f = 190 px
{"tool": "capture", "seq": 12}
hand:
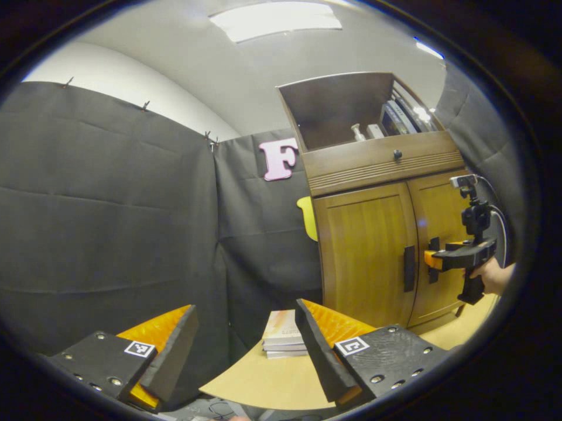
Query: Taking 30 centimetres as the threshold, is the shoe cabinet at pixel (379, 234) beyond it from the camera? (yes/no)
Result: yes
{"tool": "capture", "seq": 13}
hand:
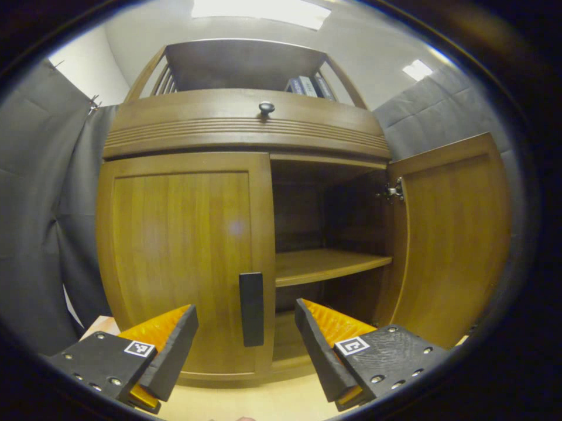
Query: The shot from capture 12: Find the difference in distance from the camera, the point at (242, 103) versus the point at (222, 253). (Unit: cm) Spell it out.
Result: one hundred nine centimetres
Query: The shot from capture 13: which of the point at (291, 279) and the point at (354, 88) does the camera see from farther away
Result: the point at (354, 88)
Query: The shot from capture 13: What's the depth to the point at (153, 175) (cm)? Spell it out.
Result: twenty-four centimetres
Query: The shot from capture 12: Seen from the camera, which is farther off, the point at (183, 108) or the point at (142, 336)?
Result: the point at (183, 108)
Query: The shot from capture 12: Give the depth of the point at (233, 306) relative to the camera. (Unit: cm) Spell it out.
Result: one hundred five centimetres
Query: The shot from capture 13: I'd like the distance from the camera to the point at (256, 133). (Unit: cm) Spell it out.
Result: thirty centimetres
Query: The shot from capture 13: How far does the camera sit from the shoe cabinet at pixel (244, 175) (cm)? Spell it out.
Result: twenty-nine centimetres
